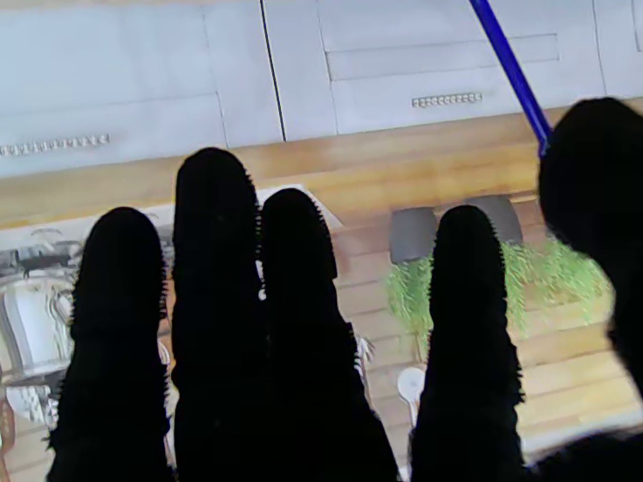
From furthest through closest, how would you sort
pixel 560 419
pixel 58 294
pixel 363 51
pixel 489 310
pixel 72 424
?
pixel 560 419 → pixel 363 51 → pixel 58 294 → pixel 489 310 → pixel 72 424

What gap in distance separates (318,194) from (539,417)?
31.1cm

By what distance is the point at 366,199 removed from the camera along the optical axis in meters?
0.453

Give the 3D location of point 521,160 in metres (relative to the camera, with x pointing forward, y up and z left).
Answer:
(0.481, 0.082, -0.204)

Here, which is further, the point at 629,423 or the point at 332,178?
the point at 629,423

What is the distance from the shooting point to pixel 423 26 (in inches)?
17.45

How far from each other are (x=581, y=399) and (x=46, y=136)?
0.548m

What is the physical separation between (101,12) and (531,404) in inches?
20.84

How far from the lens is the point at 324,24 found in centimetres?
42.1

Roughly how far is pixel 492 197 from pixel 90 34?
0.393 m

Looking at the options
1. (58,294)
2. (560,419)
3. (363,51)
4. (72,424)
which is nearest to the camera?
(72,424)

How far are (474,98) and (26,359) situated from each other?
460 mm

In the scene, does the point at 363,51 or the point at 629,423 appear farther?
the point at 629,423

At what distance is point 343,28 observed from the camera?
425mm

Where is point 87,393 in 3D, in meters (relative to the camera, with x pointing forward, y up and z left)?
(0.097, -0.030, 0.047)

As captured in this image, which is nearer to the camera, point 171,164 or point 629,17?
point 171,164

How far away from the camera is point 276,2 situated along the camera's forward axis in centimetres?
40.8

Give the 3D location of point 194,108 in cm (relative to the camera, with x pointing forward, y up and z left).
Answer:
(40.1, 11.3, 10.8)

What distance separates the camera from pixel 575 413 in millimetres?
482

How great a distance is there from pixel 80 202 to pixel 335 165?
0.218 m

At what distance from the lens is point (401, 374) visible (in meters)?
0.465

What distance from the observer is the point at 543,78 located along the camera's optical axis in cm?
48.0

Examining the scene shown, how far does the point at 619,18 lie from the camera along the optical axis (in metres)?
0.494
